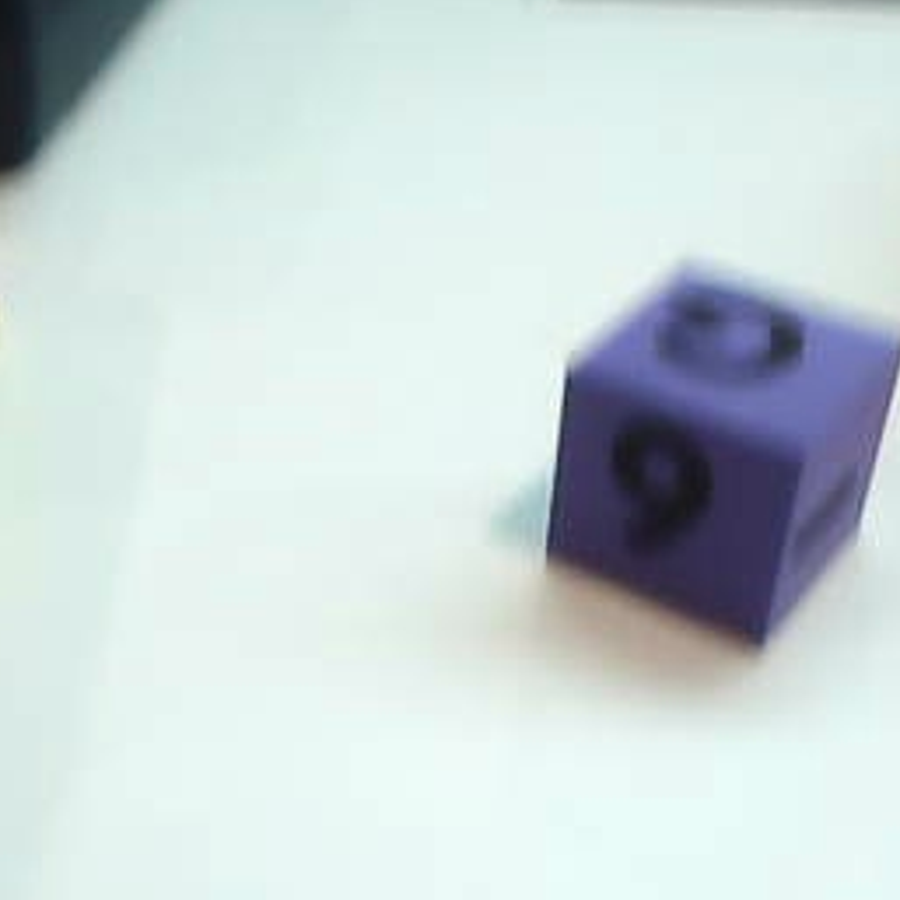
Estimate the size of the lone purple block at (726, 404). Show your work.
Real span: about 6.8 cm
Opposite edges: (664, 606), (763, 288)
Span in the image = sqrt((763 - 664)^2 + (606 - 288)^2) = 333 px
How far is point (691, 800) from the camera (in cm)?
27.6
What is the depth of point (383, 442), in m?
0.360
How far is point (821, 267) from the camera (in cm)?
43.9
